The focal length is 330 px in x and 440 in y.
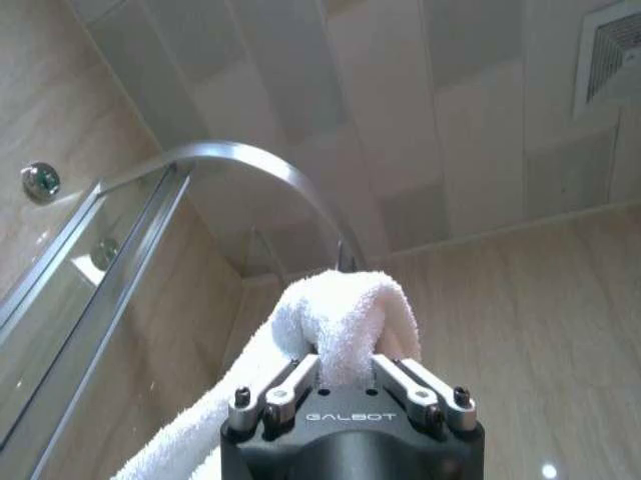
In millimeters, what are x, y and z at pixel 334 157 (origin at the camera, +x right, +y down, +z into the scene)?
(42, -283, 1451)

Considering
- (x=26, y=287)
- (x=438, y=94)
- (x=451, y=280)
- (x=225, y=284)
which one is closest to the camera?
(x=26, y=287)

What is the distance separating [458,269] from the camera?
59.86 inches

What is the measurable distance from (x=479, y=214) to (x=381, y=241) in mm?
462

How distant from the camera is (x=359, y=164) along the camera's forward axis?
4.759 ft

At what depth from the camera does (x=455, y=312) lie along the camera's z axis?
1411 millimetres

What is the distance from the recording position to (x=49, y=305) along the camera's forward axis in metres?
1.057

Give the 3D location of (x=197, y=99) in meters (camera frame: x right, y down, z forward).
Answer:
(-0.538, -0.457, 1.391)

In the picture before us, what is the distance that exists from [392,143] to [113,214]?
1.140 metres

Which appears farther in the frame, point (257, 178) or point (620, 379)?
point (257, 178)

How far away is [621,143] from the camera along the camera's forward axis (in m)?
1.251

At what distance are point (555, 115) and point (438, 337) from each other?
0.778 metres

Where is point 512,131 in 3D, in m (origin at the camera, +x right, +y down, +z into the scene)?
(0.736, -0.327, 1.283)

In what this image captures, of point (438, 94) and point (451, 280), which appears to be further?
point (451, 280)

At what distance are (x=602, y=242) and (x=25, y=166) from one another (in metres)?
2.124

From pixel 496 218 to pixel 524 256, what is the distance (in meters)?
0.171

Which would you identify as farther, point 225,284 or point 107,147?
point 225,284

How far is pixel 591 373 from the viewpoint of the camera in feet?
3.620

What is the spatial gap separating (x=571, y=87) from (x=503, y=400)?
0.874m

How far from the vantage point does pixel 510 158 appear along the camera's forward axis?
1.341 meters

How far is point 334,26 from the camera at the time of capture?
116.8 cm

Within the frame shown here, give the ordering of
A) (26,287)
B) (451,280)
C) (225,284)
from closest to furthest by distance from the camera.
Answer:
(26,287), (451,280), (225,284)

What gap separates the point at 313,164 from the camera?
4.861ft
